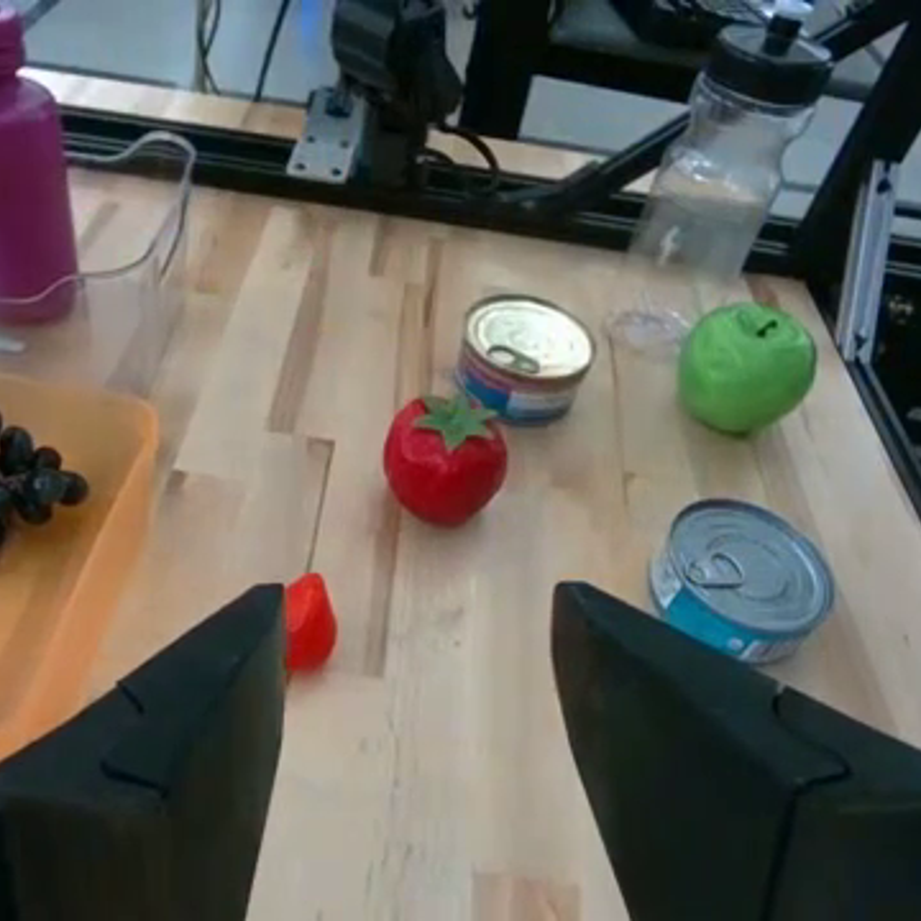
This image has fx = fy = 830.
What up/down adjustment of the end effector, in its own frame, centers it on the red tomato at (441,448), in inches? Down 3.1 in
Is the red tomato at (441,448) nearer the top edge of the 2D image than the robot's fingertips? Yes
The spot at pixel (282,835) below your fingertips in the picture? Yes
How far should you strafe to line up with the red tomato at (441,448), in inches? Right 1.4 in
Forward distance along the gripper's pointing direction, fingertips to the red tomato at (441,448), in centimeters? 30.4 cm
